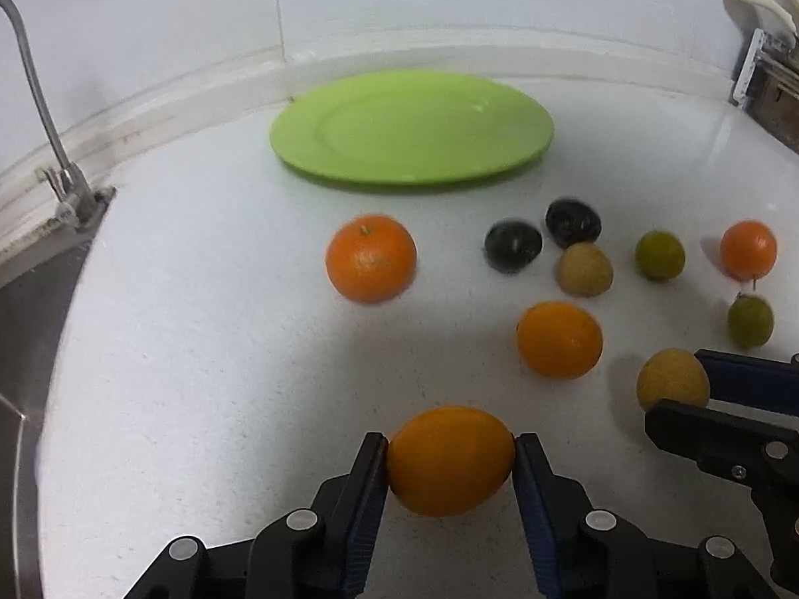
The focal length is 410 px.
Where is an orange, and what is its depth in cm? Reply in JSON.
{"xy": [449, 460], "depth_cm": 10.4}
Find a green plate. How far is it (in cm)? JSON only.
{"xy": [397, 125], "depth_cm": 28.9}
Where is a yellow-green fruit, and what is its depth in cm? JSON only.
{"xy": [659, 250], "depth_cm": 19.2}
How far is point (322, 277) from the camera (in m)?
0.19
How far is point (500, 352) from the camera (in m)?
0.17
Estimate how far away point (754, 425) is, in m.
0.09
